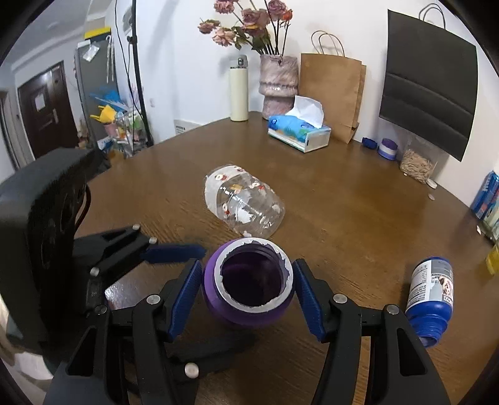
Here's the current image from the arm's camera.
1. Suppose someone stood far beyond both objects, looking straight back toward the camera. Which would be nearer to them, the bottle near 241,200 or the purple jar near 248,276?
The bottle.
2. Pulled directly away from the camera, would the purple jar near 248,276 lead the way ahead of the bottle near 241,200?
No.
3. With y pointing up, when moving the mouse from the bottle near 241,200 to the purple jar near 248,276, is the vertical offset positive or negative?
Negative.
